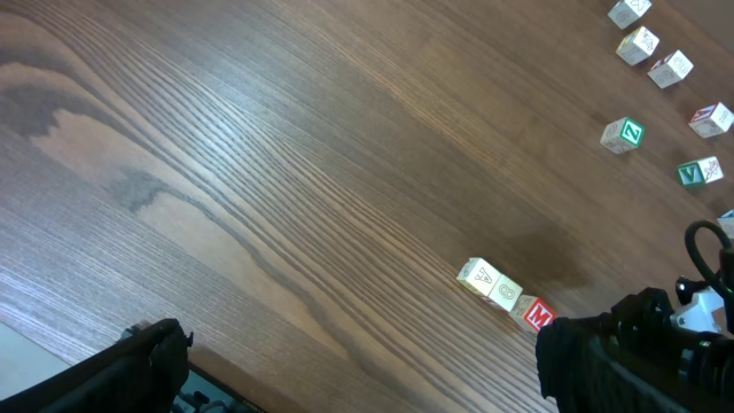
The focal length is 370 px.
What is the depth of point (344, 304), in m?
0.39
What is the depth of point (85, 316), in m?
0.35
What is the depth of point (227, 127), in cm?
39.6
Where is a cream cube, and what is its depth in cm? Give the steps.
Position in the image: (638, 45)
Endpoints: (627, 36), (648, 56)
Size in pixels = √((648 − 627)² + (56 − 36)²) = 29 px
Actual size ≈ 3.8 cm
Depth = focal length × actual size / size in pixels = 370 × 3.8 / 29 = 48.5 cm
